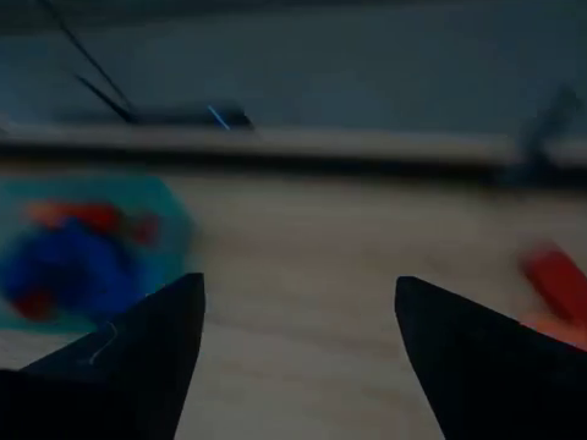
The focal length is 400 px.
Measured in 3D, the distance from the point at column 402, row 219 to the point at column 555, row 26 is 51.3 inches.
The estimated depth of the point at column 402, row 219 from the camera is 12.6 inches.
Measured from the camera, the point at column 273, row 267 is 13.0 inches away.
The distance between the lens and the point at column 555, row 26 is 49.1 inches.
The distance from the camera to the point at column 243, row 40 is 58.3 inches.
